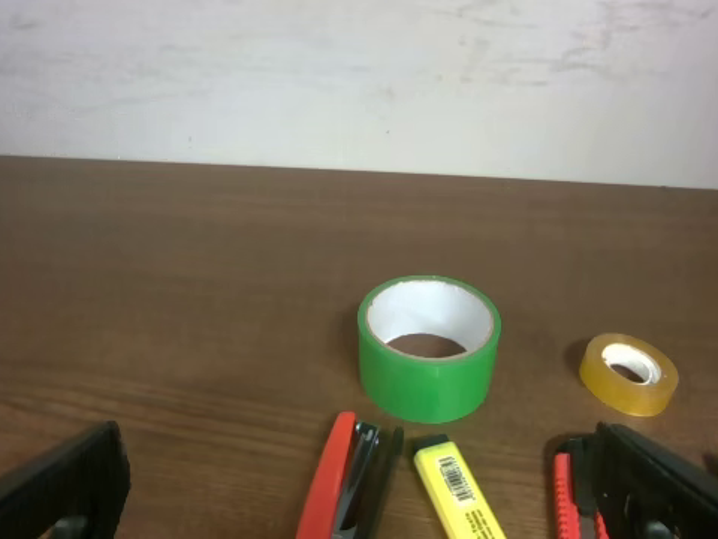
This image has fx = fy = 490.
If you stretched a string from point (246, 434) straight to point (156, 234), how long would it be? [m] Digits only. 0.286
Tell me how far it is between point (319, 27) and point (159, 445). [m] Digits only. 0.465
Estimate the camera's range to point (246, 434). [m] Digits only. 0.293
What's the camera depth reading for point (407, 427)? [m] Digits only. 0.296
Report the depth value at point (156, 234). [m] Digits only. 0.501
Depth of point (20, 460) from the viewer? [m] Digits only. 0.281
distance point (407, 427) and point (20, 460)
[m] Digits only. 0.227
